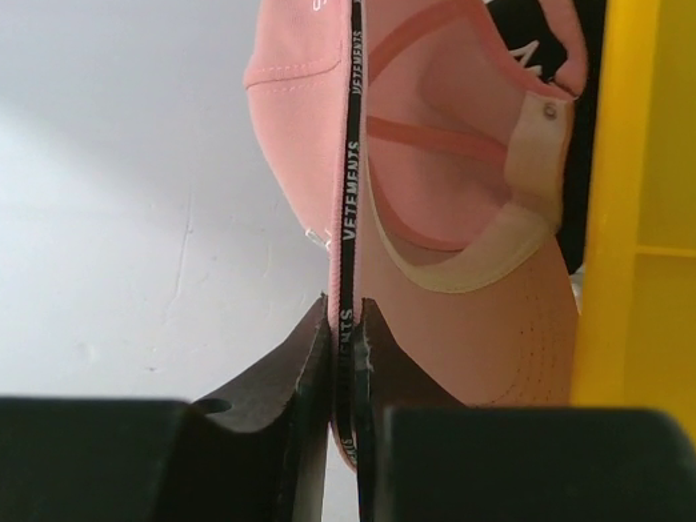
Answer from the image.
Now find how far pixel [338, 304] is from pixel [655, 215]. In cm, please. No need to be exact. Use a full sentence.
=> A straight line from pixel [655, 215] to pixel [338, 304] would be 11 cm long.
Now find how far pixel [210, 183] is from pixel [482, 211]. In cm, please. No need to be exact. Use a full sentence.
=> A straight line from pixel [482, 211] to pixel [210, 183] would be 32 cm long.
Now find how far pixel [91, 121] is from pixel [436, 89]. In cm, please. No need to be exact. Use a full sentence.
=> A straight line from pixel [436, 89] to pixel [91, 121] would be 40 cm long.
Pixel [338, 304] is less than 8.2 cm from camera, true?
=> No.
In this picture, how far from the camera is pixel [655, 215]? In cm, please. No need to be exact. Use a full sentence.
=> Pixel [655, 215] sits 16 cm from the camera.
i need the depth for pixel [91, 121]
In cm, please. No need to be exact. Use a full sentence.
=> Judging by eye, pixel [91, 121] is 49 cm from the camera.
